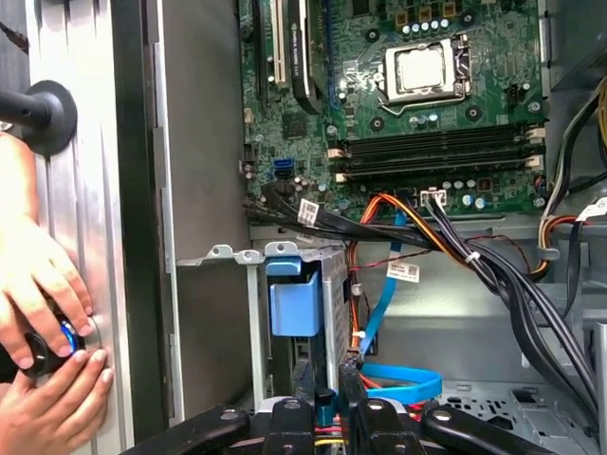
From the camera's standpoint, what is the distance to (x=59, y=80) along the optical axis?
421 millimetres

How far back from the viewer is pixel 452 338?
31.9 centimetres

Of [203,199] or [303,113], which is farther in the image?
[303,113]

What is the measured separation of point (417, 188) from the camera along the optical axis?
0.986ft

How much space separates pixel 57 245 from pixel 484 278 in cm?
42.7

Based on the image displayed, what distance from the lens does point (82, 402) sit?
39.0cm

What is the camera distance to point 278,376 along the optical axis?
19.7 centimetres

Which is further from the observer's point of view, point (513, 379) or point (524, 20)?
point (513, 379)

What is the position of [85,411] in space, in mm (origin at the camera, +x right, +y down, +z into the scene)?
(-226, 187, 389)

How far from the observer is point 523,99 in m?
0.285

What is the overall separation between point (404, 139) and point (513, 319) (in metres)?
0.158

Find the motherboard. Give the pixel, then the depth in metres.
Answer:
[418,84], 0.299 metres

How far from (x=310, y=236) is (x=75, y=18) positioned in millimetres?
377

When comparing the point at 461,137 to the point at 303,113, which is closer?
the point at 461,137

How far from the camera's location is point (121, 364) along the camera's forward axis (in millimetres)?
407

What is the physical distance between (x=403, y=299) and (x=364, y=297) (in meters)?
0.047

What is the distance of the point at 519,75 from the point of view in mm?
286

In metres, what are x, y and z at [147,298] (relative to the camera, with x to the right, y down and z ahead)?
(-0.079, 0.033, 0.191)
